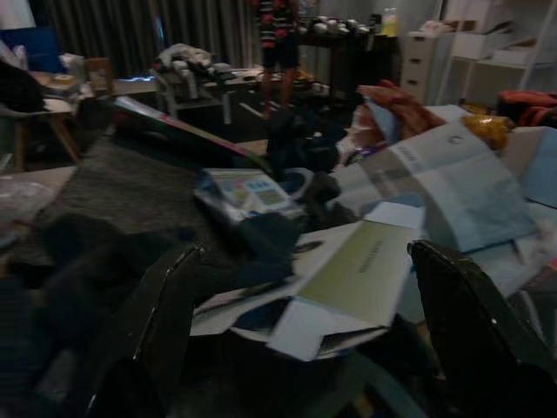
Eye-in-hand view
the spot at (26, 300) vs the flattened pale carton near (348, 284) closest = spot at (26, 300)
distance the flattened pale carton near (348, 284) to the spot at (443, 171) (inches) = 7.8
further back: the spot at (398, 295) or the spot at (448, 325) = spot at (398, 295)
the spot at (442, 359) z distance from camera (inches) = 3.4
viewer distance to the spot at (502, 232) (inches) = 11.1
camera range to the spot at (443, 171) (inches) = 12.6
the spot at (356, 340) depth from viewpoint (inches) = 5.3
